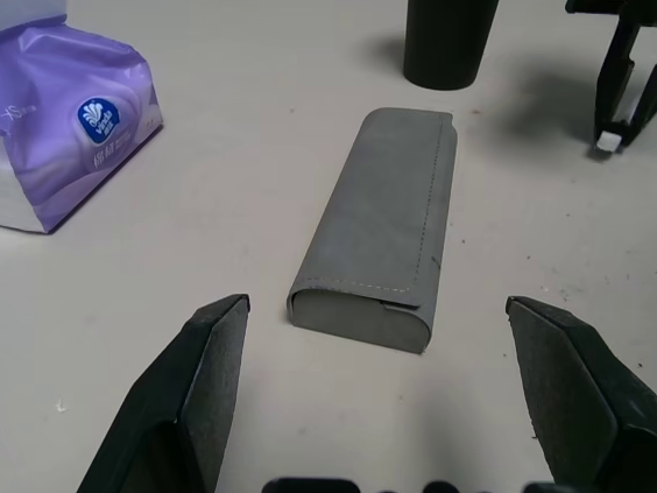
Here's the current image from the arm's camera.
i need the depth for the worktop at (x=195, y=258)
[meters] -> 0.223
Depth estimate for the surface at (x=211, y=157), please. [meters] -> 0.286
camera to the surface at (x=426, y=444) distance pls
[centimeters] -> 15.6
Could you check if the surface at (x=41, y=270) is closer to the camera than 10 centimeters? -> no
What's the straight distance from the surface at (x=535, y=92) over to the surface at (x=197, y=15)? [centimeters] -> 34.4
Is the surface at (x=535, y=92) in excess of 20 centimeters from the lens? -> yes
